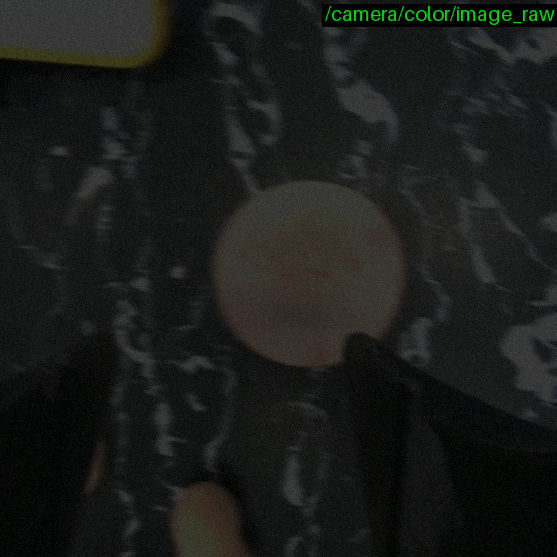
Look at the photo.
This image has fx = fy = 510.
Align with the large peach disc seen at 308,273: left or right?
right
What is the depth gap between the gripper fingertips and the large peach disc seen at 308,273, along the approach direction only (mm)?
around 69mm
